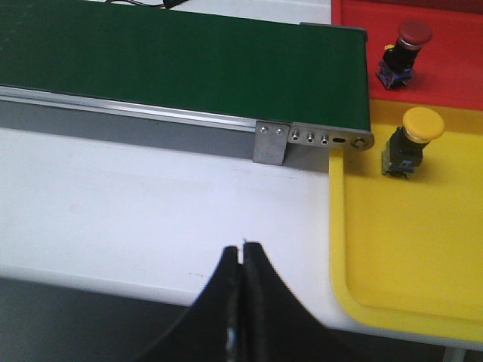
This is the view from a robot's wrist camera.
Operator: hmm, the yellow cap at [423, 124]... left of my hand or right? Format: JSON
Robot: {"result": "right"}
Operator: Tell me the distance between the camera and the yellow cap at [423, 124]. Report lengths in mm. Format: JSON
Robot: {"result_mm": 346}
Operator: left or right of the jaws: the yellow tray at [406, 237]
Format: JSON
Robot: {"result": "right"}
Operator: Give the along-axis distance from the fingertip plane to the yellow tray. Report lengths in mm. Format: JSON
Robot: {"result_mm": 223}
